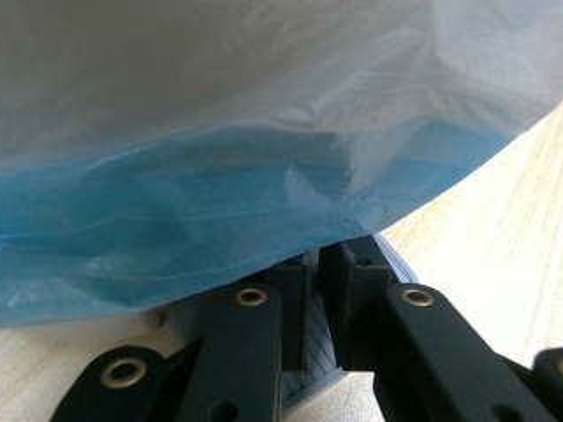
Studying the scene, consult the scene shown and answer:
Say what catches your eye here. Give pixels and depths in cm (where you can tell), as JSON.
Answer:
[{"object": "pale blue bag", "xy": [168, 218]}, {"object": "grey pedal", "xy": [317, 350], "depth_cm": 8.8}]

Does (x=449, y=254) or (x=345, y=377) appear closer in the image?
(x=345, y=377)

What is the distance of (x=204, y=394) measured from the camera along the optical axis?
4.7 centimetres

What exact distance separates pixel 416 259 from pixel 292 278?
68 millimetres

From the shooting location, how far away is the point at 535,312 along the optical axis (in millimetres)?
123

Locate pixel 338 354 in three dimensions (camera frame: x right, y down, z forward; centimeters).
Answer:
(1.2, 3.0, 8.1)

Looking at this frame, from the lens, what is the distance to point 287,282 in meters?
0.08

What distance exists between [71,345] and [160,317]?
0.03 meters

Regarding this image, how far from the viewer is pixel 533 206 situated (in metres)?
0.15

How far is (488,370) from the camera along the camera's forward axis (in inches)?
1.99

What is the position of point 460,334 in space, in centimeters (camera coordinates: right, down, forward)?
(2.7, 1.9, 5.9)

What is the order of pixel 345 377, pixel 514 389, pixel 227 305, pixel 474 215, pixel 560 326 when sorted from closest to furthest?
pixel 514 389 < pixel 227 305 < pixel 345 377 < pixel 560 326 < pixel 474 215

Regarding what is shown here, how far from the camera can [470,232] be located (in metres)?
0.14

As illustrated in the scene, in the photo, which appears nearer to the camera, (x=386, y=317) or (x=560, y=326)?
(x=386, y=317)

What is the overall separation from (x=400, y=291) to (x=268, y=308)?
25 millimetres

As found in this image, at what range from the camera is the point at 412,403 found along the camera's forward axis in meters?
0.06

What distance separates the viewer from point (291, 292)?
3.10 inches
